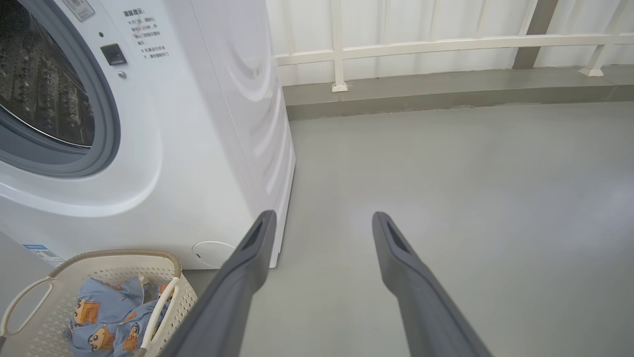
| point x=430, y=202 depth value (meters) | 0.624 |
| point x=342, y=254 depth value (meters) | 0.541 |
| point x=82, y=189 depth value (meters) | 0.406 |
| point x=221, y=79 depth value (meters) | 0.318 |
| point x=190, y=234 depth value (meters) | 0.445 |
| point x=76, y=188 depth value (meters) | 0.406 |
